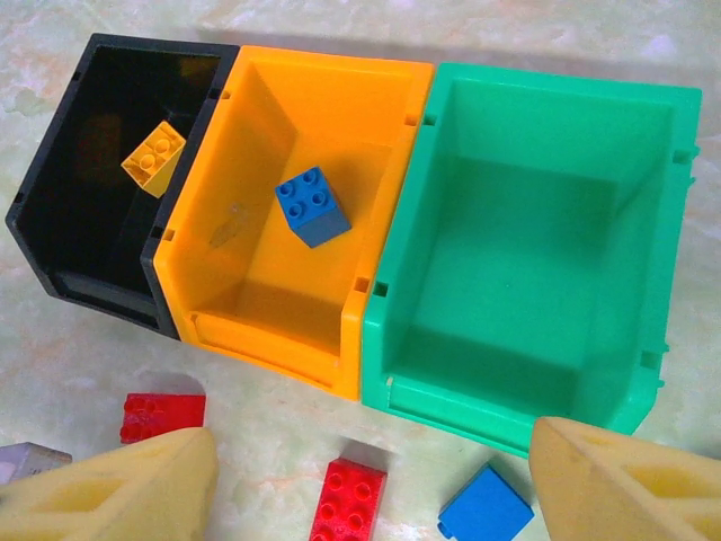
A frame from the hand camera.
Let me check the distance from the orange bin seen at x=327, y=90 to pixel x=228, y=516.

About 270 millimeters

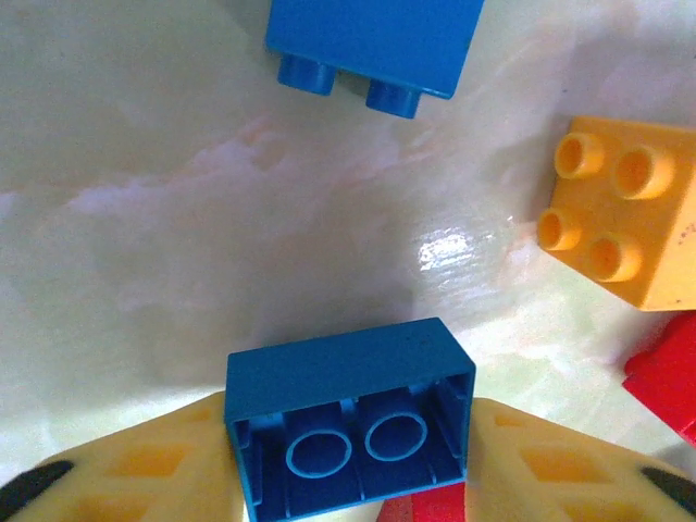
Let me check the distance from pixel x=322, y=37 to pixel x=213, y=162.

About 32 millimeters

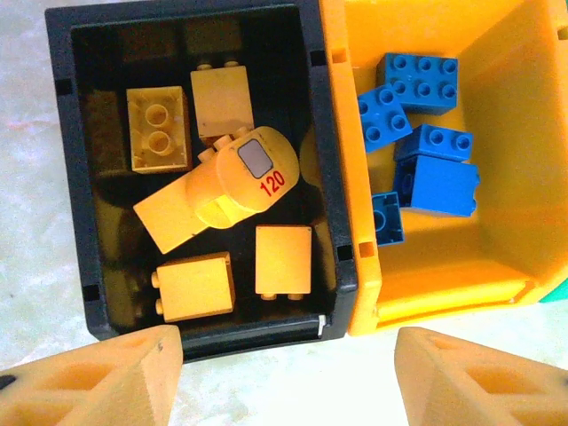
Let me check the distance from the orange bin seen at x=524, y=133 to the blue bricks seen at x=417, y=84.

About 67 millimeters

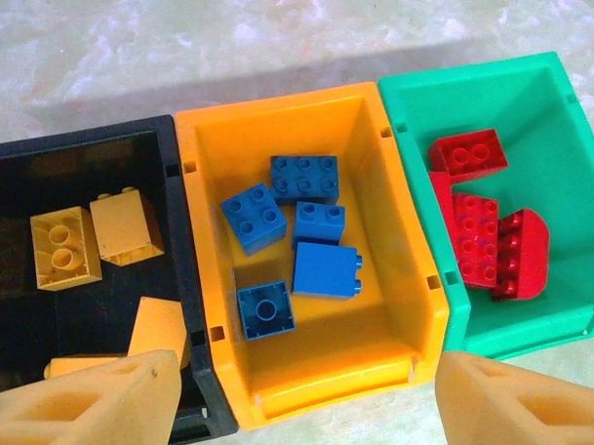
Let me check the distance from the black bin seen at x=186, y=275 to the green bin seen at x=576, y=109.

About 250 millimeters

